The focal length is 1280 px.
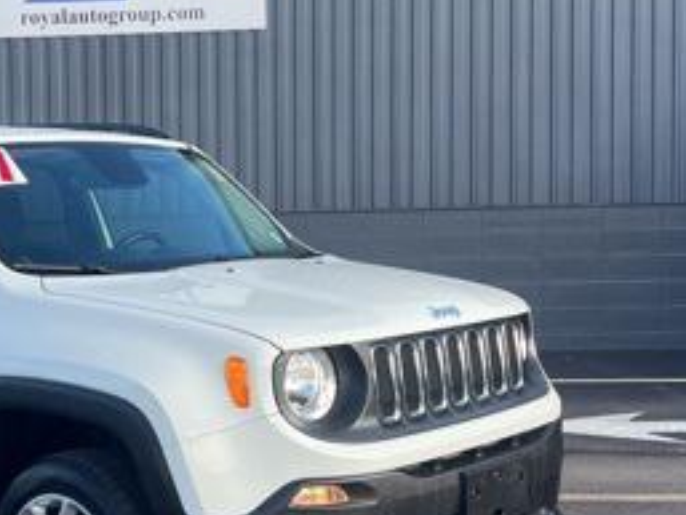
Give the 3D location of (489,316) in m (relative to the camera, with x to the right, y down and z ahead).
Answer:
(0.51, 0.21, 4.61)

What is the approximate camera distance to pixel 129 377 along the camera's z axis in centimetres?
382

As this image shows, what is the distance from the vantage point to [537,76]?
43.3 ft

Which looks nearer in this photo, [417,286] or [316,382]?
[316,382]

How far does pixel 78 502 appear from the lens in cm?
397

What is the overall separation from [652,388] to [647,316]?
2365 millimetres

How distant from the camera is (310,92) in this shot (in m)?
13.0

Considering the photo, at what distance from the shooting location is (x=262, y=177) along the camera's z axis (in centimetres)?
1302

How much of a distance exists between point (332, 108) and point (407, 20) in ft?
3.78

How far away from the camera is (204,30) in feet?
42.2

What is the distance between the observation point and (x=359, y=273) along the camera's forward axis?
4874mm

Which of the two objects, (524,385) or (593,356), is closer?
(524,385)

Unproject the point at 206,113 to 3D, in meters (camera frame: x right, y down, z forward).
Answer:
(-1.39, -1.47, 12.94)

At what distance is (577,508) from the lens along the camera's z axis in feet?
22.1

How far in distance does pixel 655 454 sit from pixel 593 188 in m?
5.40

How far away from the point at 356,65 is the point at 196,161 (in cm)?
750

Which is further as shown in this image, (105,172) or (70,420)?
(105,172)

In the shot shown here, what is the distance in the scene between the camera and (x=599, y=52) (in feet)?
43.4

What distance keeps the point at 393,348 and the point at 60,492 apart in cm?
116

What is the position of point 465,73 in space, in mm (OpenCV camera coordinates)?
(1205, -1846, 13125)

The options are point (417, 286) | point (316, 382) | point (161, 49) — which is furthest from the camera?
point (161, 49)

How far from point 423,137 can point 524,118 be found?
1022mm

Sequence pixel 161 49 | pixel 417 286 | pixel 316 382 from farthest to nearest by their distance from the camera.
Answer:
pixel 161 49 → pixel 417 286 → pixel 316 382
